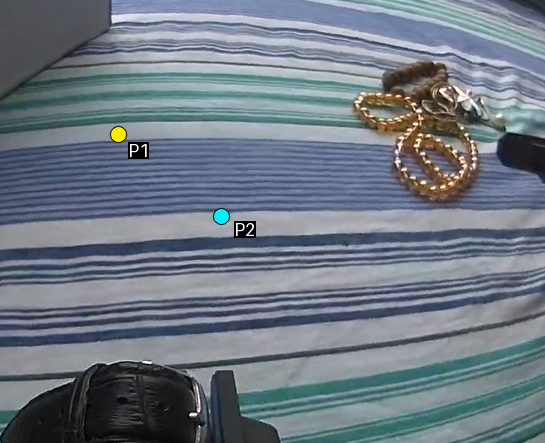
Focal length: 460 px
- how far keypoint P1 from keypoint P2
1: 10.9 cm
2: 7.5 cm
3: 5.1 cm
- 2
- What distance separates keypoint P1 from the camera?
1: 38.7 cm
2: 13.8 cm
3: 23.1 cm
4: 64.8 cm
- 3
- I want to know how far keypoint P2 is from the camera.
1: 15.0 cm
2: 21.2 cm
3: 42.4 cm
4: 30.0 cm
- 2
